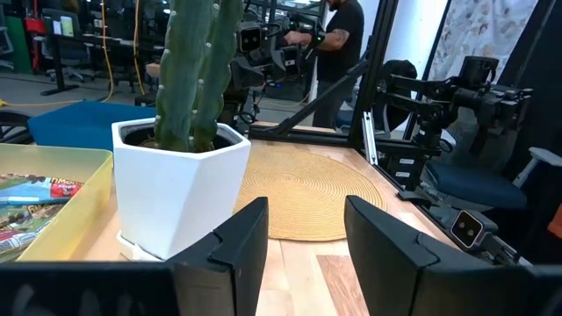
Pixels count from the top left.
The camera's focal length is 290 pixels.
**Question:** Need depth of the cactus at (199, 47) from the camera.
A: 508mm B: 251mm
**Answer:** B: 251mm

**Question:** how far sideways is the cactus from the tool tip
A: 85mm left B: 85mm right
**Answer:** A: 85mm left

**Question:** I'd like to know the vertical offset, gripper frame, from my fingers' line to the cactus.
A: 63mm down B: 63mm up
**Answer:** B: 63mm up

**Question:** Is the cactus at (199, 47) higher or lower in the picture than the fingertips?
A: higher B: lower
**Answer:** A: higher

